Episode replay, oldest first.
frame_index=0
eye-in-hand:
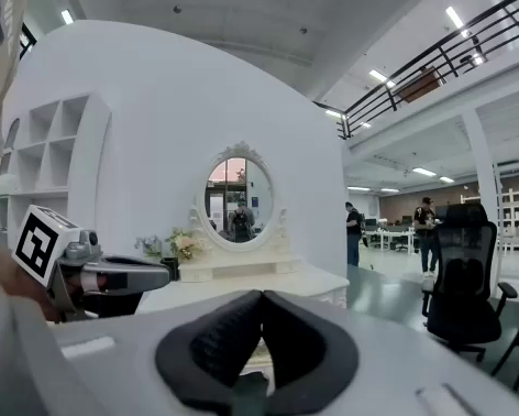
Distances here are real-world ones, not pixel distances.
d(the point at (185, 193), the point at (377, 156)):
4.27 m
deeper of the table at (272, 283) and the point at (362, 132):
The point at (362, 132)
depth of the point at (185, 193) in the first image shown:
1.04 m
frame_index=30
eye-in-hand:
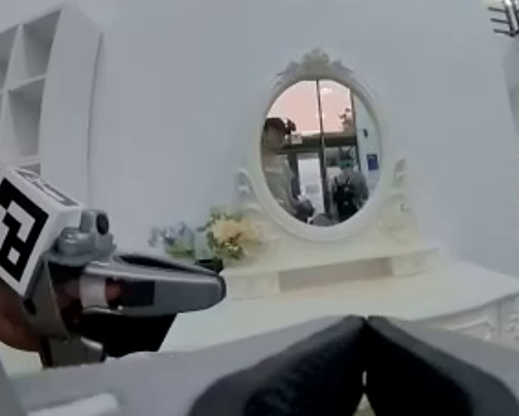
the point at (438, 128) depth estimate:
0.96 m
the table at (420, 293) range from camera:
0.69 m
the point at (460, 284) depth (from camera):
0.67 m
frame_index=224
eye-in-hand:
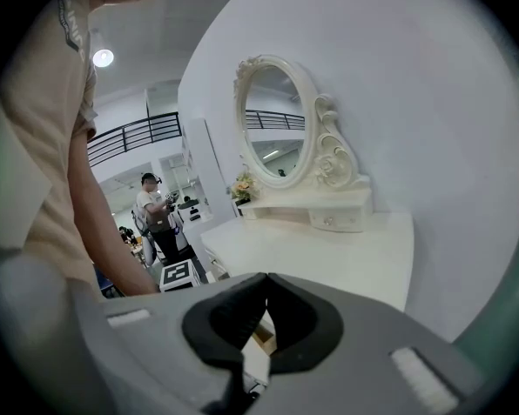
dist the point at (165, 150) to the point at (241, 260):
3.64 m
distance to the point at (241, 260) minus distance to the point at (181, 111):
-1.98 m
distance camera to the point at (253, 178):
0.84 m
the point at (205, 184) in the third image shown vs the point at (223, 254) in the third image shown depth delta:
0.92 m
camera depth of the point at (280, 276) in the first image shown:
0.96 m
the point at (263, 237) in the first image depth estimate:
1.12 m
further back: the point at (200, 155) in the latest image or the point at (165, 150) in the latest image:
The point at (165, 150) in the latest image
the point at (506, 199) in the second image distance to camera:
0.91 m
